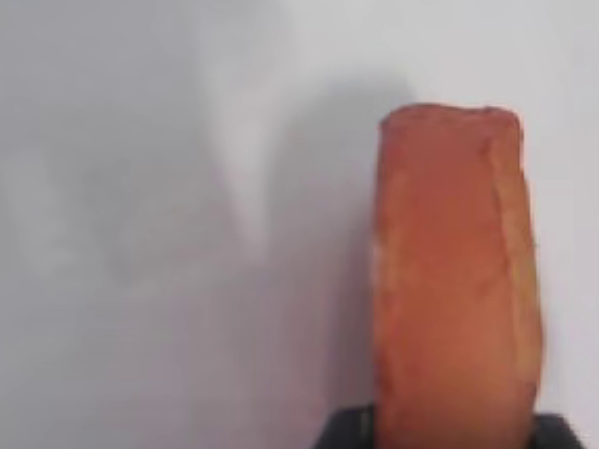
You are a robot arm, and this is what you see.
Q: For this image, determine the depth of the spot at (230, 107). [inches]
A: approximately 6.8 inches
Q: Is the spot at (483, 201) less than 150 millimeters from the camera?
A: yes
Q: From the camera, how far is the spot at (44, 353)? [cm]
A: approximately 16.5 centimeters
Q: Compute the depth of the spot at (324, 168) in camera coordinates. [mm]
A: approximately 179 millimeters
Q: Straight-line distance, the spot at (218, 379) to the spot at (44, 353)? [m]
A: approximately 0.028 meters
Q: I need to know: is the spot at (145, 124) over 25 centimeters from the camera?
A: no
